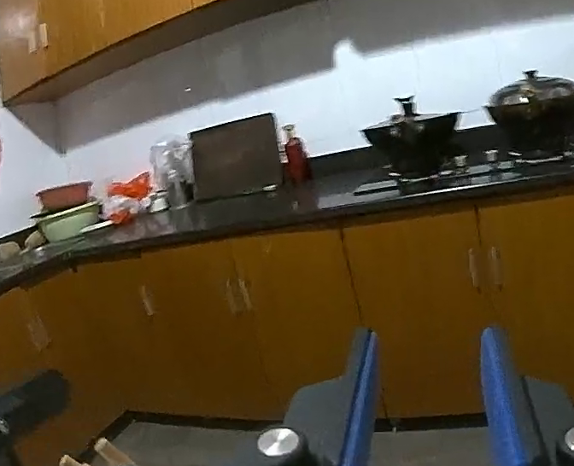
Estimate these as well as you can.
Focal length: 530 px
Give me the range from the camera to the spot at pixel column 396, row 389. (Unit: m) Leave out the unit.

1.55

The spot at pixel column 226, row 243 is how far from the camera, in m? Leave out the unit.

1.64

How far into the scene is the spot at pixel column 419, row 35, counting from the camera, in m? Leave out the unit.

1.78

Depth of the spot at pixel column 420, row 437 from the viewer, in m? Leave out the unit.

1.54

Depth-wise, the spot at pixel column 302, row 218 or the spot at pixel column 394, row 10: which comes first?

spot at pixel column 302, row 218

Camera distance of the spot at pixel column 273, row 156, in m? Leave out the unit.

2.08

